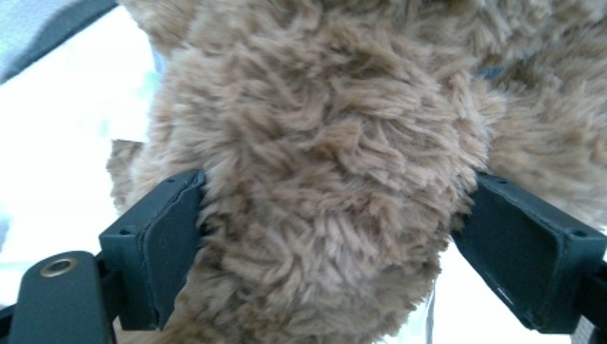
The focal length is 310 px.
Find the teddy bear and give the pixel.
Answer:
(322, 178)

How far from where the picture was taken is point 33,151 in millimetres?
263

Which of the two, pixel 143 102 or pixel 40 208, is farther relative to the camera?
pixel 143 102

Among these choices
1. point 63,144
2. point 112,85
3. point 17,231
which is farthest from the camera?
point 112,85

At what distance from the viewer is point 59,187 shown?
9.96 inches

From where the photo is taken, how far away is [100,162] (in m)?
0.264

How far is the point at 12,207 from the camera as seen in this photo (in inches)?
9.58

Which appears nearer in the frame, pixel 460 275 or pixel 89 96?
pixel 460 275

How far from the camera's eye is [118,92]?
0.293 m

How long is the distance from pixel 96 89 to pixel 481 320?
1.279 feet

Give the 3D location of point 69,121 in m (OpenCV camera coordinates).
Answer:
(-0.211, -0.046, 0.278)

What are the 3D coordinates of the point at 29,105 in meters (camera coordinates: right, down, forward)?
(-0.249, -0.061, 0.280)

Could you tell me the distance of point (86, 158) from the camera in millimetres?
265

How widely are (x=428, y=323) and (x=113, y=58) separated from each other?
0.373 m

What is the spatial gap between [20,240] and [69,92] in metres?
0.138

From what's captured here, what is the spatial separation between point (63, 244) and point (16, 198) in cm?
5.8

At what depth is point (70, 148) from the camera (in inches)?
10.52

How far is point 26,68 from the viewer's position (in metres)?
0.296
